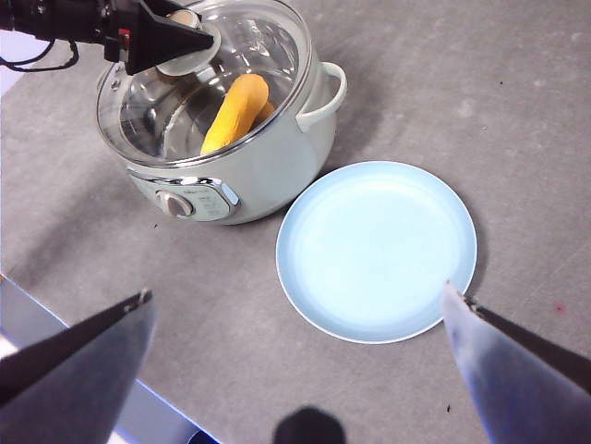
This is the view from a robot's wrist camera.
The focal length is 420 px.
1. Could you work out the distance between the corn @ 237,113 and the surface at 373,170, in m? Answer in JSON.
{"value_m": 0.162}
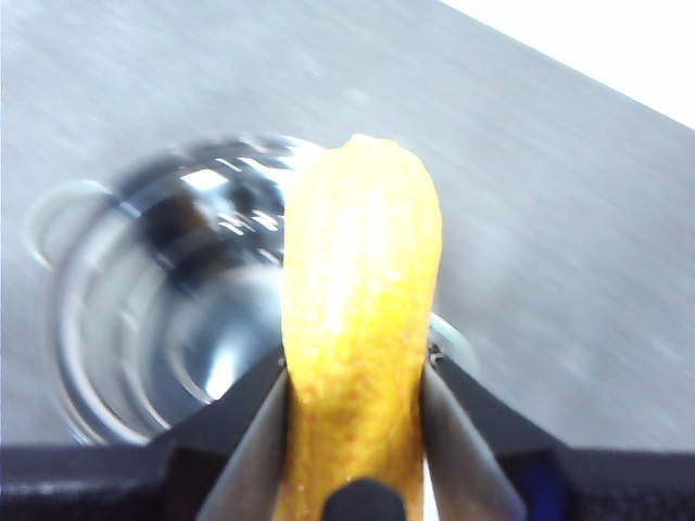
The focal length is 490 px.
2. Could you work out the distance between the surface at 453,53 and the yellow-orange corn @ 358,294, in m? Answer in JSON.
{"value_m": 0.558}
